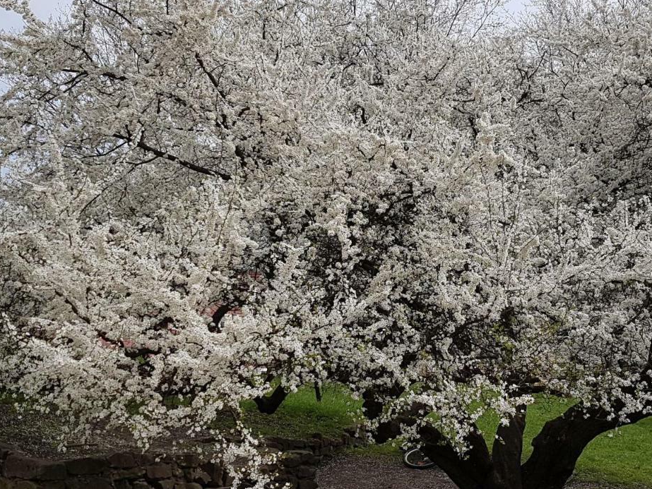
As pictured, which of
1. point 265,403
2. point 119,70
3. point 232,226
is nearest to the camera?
point 232,226

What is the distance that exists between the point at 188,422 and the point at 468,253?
2.73m

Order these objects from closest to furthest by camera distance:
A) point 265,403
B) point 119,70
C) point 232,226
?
point 232,226, point 119,70, point 265,403

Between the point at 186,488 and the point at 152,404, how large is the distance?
10.8 feet

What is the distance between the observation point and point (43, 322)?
531 centimetres

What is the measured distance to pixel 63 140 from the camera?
25.8 feet

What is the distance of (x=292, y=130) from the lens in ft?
24.8

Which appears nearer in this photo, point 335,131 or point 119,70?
point 335,131

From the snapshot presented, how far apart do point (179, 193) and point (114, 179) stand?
39.2 inches

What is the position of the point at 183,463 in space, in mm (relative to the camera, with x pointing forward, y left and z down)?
(8525, 1568, 2413)

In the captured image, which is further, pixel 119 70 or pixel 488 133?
pixel 119 70

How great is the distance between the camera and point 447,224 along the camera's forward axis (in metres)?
6.89

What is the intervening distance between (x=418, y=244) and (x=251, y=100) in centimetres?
222

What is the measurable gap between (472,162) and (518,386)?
82.1 inches

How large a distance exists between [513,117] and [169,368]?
6624 millimetres

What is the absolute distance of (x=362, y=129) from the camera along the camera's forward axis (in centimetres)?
744

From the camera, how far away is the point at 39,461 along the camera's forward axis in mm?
7487

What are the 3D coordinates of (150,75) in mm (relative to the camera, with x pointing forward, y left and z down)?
(7723, 1751, -1692)

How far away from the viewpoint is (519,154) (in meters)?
8.70

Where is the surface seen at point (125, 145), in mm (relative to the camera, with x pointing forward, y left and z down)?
(8102, 2098, -1045)

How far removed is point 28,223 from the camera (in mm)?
7016

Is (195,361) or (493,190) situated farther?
(493,190)

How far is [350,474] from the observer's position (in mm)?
12681
